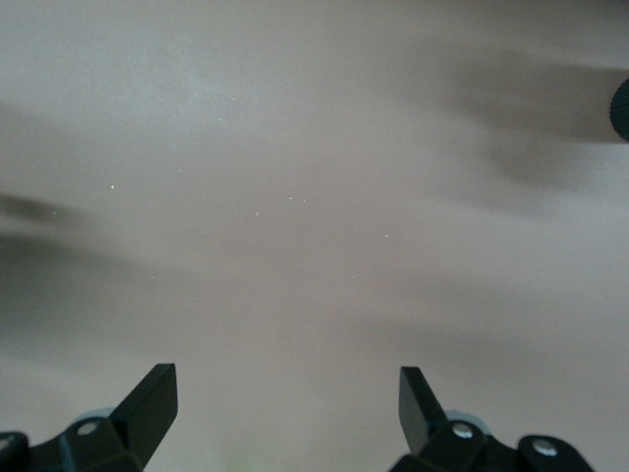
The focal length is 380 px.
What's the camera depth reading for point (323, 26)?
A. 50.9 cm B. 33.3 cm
A.
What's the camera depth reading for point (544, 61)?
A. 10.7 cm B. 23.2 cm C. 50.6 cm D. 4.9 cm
C.
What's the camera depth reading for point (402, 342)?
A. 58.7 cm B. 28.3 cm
A.
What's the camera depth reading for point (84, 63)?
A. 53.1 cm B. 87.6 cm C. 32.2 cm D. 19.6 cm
A.
